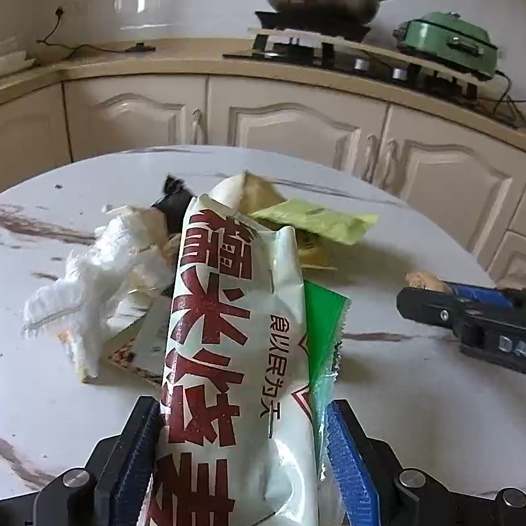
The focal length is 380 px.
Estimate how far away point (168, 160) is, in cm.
40.8
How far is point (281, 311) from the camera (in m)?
0.14
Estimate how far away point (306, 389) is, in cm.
12.9
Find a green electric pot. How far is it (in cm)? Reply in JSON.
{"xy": [444, 37], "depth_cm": 56.4}
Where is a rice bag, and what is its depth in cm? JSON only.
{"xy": [231, 494], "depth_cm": 10.8}
